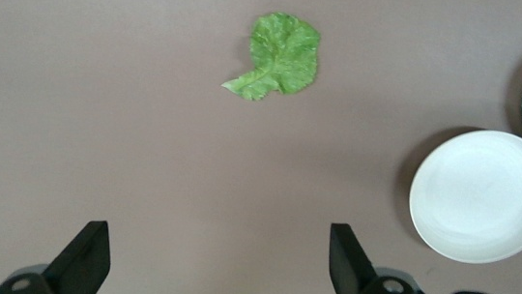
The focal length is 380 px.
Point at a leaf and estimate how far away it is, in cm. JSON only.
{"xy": [283, 41], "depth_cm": 59.5}
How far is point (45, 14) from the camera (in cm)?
61.8
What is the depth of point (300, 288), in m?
0.677
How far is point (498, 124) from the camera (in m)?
0.605
